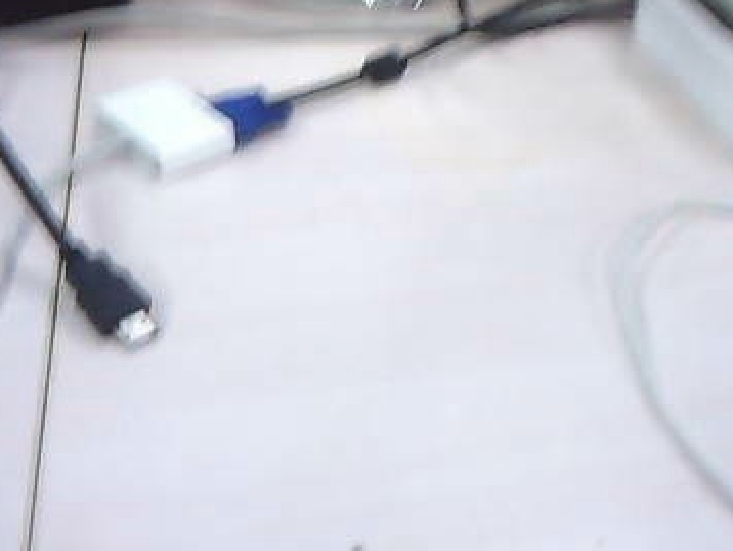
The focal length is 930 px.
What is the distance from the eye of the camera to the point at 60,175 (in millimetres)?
413

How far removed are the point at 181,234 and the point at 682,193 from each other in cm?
22.8

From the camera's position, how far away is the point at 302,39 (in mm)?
536

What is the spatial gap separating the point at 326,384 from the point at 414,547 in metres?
0.070

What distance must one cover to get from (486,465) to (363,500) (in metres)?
0.041

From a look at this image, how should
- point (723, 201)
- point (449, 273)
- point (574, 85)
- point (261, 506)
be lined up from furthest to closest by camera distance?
point (574, 85), point (723, 201), point (449, 273), point (261, 506)

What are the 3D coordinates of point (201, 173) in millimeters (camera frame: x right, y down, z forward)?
(-74, -46, 423)

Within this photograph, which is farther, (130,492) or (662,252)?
(662,252)

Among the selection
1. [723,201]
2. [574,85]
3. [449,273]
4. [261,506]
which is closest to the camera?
[261,506]

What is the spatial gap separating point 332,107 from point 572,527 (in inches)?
10.50

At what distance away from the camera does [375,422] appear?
30.9 cm

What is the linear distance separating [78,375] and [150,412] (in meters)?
0.031

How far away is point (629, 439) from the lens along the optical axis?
30.6cm

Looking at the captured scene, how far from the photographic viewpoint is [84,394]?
315 millimetres

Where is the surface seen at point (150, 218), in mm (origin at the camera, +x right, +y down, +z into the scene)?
(-90, -24, 395)

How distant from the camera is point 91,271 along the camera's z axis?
341mm

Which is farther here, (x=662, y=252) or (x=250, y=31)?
(x=250, y=31)

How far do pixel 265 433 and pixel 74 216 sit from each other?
0.146m

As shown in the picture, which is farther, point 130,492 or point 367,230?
point 367,230

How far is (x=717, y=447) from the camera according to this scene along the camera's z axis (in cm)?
30.5

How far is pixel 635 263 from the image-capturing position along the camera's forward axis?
383mm

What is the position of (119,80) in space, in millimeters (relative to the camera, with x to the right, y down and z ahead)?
(-127, -101, 488)

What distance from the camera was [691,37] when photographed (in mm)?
488
